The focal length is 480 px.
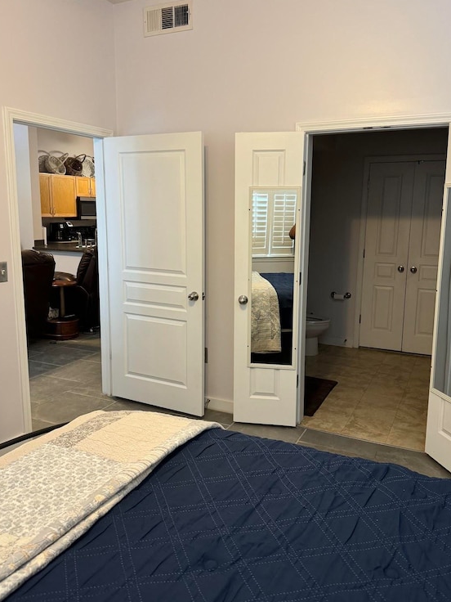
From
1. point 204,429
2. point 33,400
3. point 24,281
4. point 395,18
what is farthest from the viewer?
point 24,281

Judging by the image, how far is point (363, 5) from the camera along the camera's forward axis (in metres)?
2.92

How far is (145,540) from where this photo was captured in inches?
53.1

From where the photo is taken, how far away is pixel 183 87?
3554 millimetres

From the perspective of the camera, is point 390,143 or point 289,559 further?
point 390,143

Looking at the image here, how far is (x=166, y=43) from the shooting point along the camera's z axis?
355 cm

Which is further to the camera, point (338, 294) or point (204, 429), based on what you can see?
point (338, 294)

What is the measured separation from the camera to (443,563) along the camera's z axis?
126cm

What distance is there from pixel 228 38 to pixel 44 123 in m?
1.40

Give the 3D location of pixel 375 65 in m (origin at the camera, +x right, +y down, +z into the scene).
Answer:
(0.94, -1.48, 2.95)

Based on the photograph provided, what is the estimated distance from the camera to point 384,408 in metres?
3.87

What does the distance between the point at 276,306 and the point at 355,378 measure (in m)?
1.58

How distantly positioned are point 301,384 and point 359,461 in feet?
5.89

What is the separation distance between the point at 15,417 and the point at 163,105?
96.7 inches

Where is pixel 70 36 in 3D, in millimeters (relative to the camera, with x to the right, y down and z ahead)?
(-1069, -1828, 3299)

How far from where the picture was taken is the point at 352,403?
156 inches

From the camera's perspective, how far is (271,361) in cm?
350

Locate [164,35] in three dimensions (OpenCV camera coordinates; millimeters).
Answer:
(-452, -1975, 3537)

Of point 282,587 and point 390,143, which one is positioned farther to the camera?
point 390,143

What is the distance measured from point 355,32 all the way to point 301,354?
7.15ft

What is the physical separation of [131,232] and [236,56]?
4.89 feet

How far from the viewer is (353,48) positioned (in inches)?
118

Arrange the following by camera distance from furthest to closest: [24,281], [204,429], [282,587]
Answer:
[24,281] > [204,429] > [282,587]
